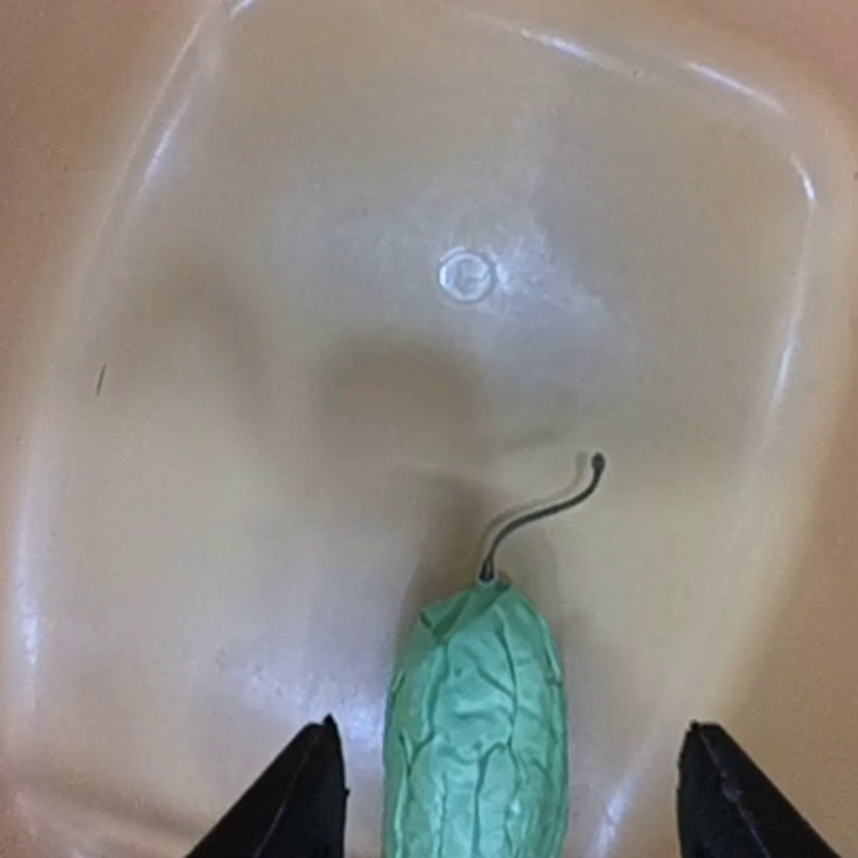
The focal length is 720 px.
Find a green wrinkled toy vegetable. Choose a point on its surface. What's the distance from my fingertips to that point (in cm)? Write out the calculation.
Where the fingertips would meet: at (511, 756), depth ≈ 9.4 cm
Green wrinkled toy vegetable: at (476, 723), depth ≈ 12.3 cm
Forward = object depth - fingertip depth = 12.3 - 9.4 = 2.9 cm
Right of the fingertips ≈ -0.6 cm
Down from the fingertips ≈ 0.9 cm
Straight-line distance = √(forward² + right² + down²) = √(2.9² + (-0.6)² + 0.9²) = 3.1 cm
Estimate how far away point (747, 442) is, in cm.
16.5
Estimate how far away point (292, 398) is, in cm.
15.5
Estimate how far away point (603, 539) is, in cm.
16.3
